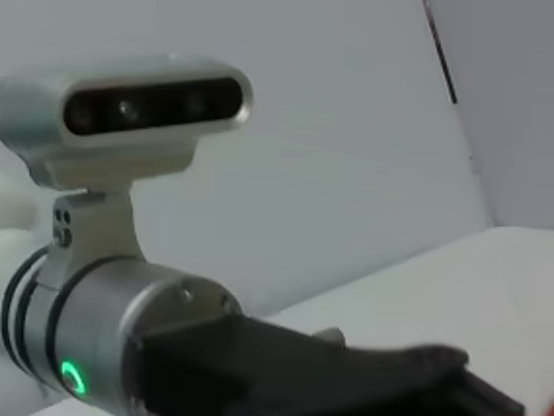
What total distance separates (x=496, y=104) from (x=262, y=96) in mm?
187

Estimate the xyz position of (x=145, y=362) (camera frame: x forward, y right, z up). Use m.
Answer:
(0.437, -0.049, -0.057)

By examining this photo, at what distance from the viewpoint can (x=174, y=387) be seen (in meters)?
0.423

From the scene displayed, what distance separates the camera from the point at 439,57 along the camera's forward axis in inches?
39.63

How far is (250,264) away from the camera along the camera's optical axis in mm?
968

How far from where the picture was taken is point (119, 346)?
17.23 inches

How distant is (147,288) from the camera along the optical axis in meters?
0.451

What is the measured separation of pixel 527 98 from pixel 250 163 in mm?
221

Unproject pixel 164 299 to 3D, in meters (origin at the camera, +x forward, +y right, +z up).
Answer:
(0.450, -0.043, -0.035)

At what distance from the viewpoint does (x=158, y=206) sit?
0.941 metres

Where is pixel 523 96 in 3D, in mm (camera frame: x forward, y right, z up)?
(934, 189, 86)

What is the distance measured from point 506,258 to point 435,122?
0.486 feet

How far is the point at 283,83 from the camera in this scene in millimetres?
967

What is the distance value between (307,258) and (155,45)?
0.708 ft

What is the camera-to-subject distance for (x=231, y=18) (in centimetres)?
94.9

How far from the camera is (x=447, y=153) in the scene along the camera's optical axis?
39.93 inches

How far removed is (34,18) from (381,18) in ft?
0.945
